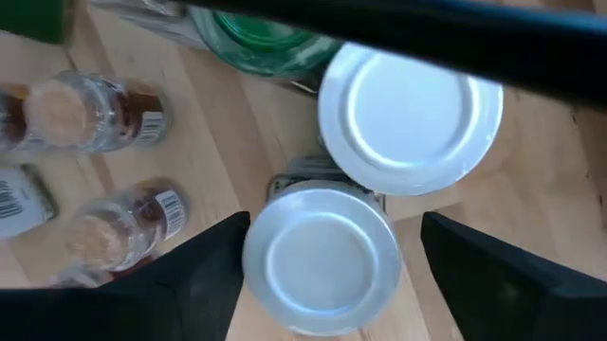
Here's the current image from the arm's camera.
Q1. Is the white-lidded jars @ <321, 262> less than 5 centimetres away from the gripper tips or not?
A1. yep

